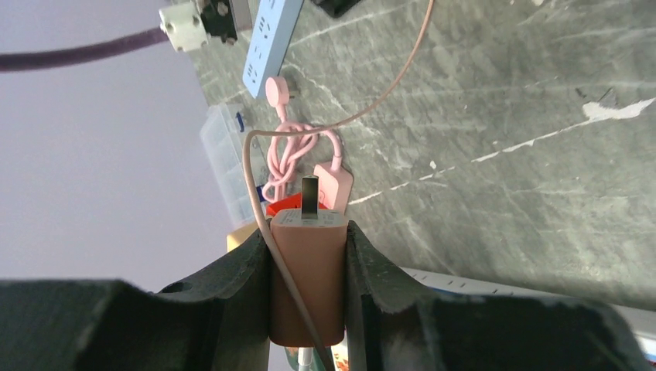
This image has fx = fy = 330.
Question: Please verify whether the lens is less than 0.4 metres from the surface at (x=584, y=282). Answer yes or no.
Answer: yes

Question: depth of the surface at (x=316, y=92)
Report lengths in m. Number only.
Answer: 0.405

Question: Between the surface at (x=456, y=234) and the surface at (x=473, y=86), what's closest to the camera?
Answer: surface at (x=473, y=86)

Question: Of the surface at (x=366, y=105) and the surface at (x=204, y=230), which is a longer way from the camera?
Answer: surface at (x=204, y=230)

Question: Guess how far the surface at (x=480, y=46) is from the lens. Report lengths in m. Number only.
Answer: 0.246

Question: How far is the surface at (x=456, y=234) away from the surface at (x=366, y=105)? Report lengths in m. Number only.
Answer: 0.157

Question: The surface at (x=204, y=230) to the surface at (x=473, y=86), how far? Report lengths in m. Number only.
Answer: 0.519

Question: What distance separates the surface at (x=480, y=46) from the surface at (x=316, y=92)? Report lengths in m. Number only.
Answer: 0.203

